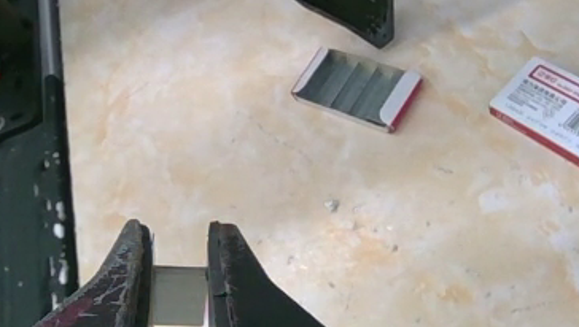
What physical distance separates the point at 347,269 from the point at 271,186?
0.072 m

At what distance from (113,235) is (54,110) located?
129mm

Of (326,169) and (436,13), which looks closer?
(326,169)

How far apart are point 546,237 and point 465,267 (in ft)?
0.137

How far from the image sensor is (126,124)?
478 mm

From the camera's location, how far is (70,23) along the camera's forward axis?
556mm

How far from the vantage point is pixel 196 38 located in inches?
19.74

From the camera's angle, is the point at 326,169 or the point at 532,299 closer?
the point at 532,299

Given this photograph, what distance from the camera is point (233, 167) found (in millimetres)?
434

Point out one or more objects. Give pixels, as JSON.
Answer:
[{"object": "thin pale grey strip", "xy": [178, 297]}]

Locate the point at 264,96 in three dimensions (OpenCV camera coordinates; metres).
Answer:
(-0.018, -0.045, 0.456)

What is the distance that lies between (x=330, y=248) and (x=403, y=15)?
16.7 centimetres

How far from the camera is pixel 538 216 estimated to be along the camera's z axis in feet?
1.196

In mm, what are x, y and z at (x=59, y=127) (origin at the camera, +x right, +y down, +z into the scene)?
(-172, -27, 497)

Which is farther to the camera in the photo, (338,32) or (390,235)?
(338,32)

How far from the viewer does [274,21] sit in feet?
1.601

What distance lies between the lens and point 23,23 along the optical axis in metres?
0.547

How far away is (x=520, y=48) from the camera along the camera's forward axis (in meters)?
0.418
